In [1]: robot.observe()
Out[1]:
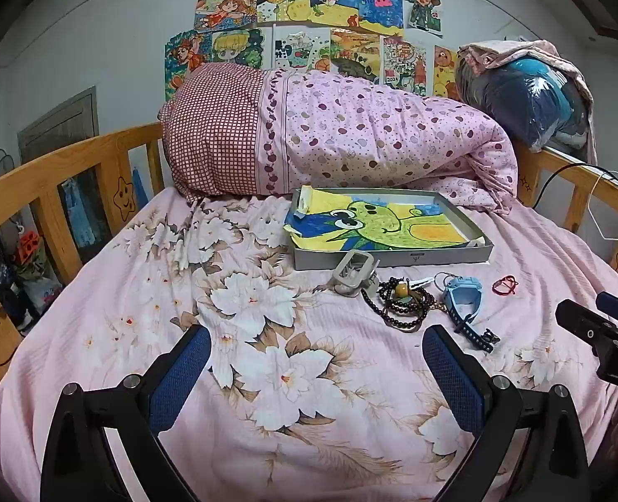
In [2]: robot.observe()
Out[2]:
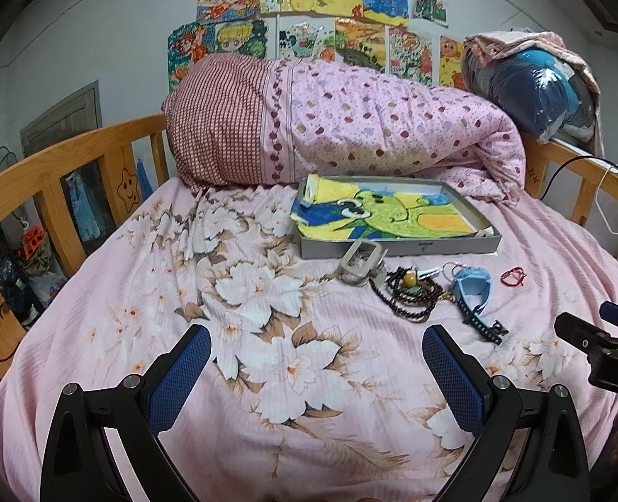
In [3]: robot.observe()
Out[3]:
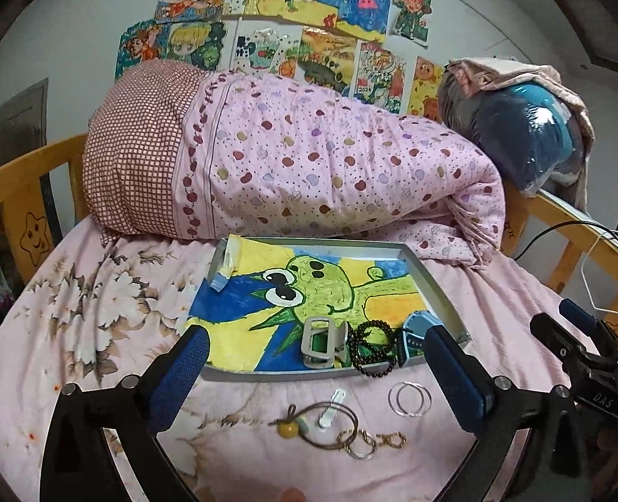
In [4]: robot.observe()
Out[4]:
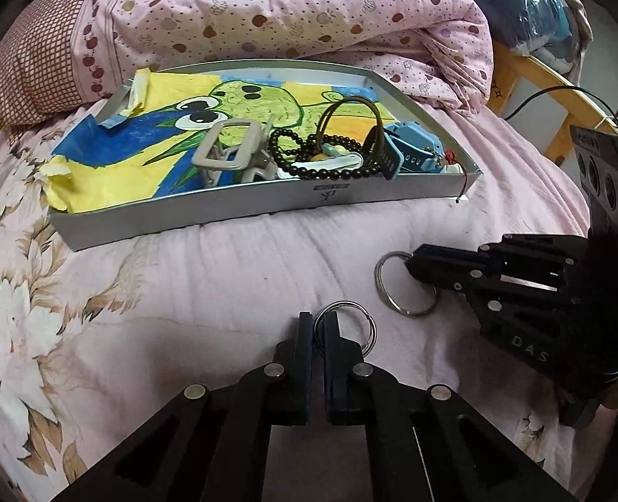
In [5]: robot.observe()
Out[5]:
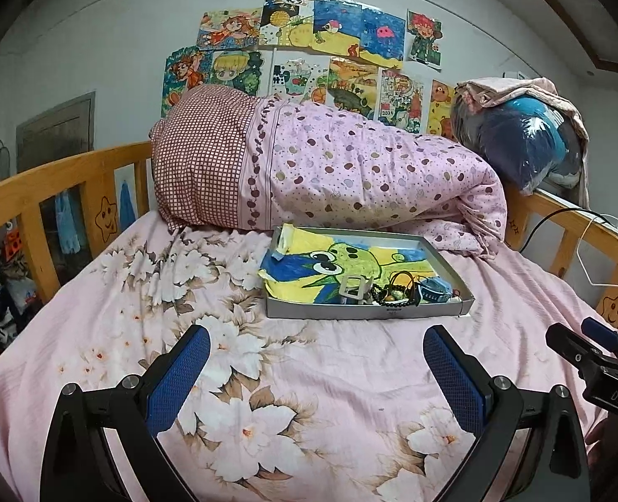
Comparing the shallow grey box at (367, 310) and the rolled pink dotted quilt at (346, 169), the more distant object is the rolled pink dotted quilt.
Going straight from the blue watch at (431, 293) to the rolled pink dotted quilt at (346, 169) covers 31.3 centimeters.
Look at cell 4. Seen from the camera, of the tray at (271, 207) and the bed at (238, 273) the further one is the tray.
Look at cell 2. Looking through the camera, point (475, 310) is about 25.4 centimeters away.
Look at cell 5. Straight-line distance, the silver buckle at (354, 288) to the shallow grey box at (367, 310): 4.3 centimeters.
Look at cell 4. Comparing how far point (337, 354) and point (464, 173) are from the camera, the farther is point (464, 173).
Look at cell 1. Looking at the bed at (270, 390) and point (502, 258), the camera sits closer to the bed at (270, 390).
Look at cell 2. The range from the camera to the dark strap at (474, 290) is 28.4 centimeters.
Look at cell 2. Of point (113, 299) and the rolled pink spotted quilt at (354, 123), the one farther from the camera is the rolled pink spotted quilt at (354, 123).
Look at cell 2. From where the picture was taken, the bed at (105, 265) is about 29.4 centimeters away.
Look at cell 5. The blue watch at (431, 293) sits 36.5 centimeters from the camera.
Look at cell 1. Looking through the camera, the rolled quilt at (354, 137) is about 50.9 centimeters away.
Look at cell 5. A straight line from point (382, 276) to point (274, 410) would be 32.3 centimeters long.
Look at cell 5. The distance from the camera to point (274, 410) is 21.3 centimeters.
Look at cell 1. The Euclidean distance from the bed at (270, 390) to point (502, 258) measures 44.7 centimeters.
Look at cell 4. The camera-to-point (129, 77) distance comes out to 21.2 centimeters.
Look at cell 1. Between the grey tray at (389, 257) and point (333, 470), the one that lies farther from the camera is the grey tray at (389, 257).
